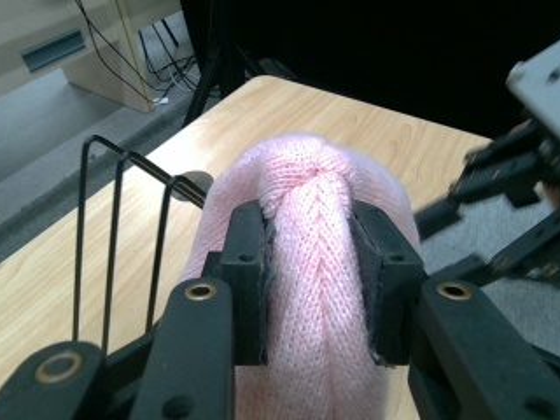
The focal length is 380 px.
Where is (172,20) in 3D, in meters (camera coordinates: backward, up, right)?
(-2.090, 1.060, -0.602)

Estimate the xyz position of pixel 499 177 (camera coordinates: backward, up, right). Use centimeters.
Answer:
(-21.8, 1.8, 12.4)

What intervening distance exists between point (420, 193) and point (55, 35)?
1280 mm

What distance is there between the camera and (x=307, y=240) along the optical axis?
8.9cm

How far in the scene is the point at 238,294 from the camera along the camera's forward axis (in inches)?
2.99

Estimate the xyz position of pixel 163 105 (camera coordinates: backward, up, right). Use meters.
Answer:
(-1.618, 0.449, -0.503)

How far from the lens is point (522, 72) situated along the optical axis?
178mm

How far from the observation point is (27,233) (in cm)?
113.7

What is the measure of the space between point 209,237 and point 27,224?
128.8 centimetres

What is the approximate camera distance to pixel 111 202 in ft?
1.322

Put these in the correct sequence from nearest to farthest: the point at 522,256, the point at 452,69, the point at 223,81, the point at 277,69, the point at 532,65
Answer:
1. the point at 532,65
2. the point at 522,256
3. the point at 452,69
4. the point at 223,81
5. the point at 277,69

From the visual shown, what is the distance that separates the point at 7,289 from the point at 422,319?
378mm

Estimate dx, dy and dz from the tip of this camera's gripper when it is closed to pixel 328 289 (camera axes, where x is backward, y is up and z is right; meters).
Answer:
(0.032, -0.010, 0.005)

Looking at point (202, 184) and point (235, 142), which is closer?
point (202, 184)

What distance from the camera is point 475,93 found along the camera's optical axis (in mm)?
1153

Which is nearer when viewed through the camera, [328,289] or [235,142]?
[328,289]

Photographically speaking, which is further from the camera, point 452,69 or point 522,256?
point 452,69

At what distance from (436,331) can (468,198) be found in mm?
190

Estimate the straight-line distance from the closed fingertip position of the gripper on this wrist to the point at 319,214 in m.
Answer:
0.022

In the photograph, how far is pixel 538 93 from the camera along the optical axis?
0.559 feet

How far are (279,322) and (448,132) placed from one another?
45.4cm

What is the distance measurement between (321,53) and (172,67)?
821mm

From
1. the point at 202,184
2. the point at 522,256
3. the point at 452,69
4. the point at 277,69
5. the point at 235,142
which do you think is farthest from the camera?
the point at 277,69

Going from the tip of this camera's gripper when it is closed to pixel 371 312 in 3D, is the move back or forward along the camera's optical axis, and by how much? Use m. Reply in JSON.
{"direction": "back", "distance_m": 0.033}

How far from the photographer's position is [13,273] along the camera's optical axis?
13.41 inches

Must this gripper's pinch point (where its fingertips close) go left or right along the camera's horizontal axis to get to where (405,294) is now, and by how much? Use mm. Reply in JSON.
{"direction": "right", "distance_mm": 20}

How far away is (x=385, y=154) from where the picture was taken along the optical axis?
0.443 metres
